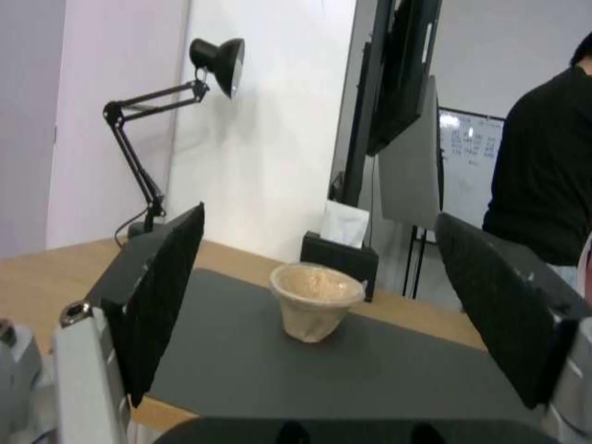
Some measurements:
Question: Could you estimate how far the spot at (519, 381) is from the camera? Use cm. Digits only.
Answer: 8.8

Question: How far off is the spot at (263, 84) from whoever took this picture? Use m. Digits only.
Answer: 0.945

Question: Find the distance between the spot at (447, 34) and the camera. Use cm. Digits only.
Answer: 281.7

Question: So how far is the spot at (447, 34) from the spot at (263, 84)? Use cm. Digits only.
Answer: 263.3

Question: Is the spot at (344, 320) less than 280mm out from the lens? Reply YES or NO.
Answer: NO

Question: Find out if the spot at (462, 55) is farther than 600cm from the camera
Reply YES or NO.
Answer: NO

